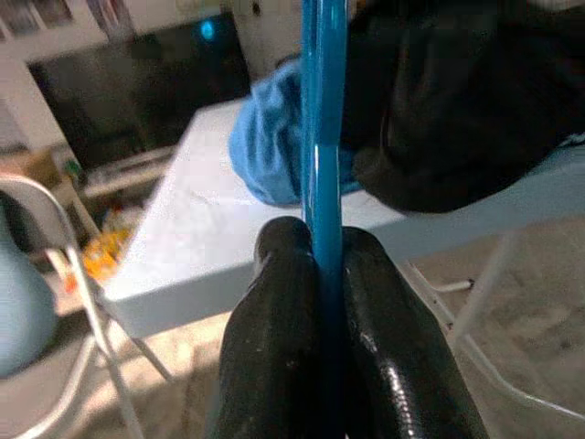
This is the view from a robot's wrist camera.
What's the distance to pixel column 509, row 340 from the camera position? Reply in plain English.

The estimated depth of pixel column 509, row 340 from the camera is 99.2 cm.

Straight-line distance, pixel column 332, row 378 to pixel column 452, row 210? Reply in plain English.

distance from pixel column 332, row 378 to pixel column 452, row 210 is roughly 25.6 cm

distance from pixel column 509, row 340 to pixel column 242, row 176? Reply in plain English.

Between pixel column 509, row 340 and pixel column 242, row 176, the distance is 94.9 cm.

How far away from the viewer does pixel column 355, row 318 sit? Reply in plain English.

The estimated depth of pixel column 355, row 318 from the camera is 6.2 cm.

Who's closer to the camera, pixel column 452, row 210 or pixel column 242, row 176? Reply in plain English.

Between pixel column 452, row 210 and pixel column 242, row 176, the one that comes first in depth is pixel column 452, row 210.

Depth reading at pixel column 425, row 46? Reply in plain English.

Pixel column 425, row 46 sits 24.4 cm from the camera.

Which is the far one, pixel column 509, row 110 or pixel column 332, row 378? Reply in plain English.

Between pixel column 509, row 110 and pixel column 332, row 378, the more distant from the lens is pixel column 509, row 110.

